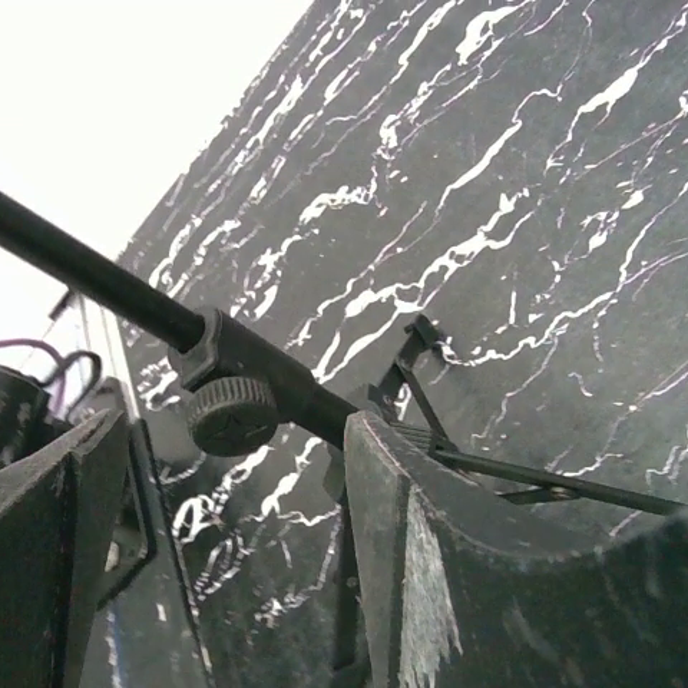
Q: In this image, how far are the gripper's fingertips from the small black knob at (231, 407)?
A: Approximately 0.011 m.
